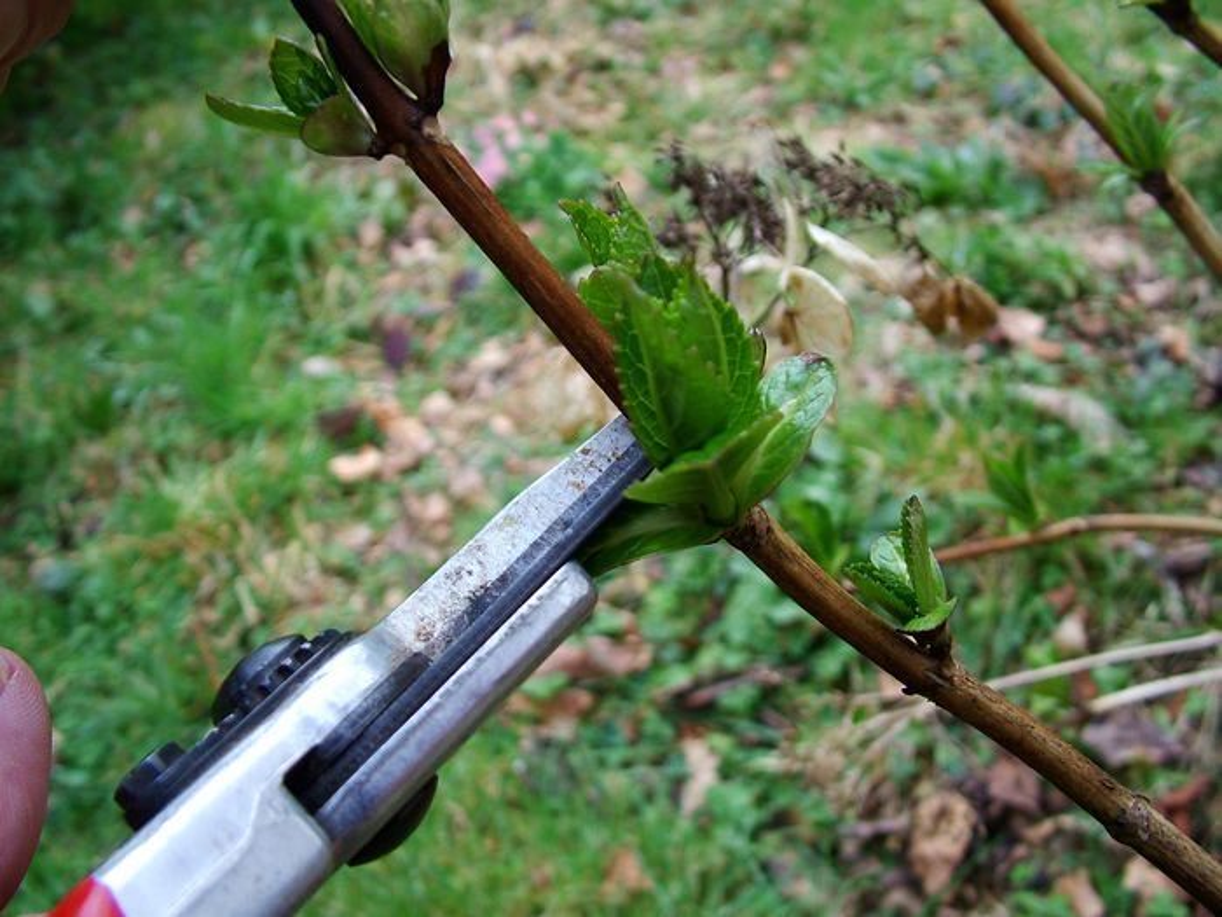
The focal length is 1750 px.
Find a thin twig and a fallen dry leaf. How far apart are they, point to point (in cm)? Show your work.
Thin twig: pixel (1109, 659), depth ≈ 51.7 cm
Fallen dry leaf: pixel (1132, 739), depth ≈ 62.2 cm
Offset in the image plane ≈ 5.6 cm
Depth offset = 62.2 − 51.7 = 10.5 cm
Straight-line distance = √(offset in the image plane² + depth offset²) = √(5.6² + 10.5²) = 11.9 cm
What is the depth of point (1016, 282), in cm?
87.2
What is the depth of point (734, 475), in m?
0.262
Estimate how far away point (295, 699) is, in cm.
29.2
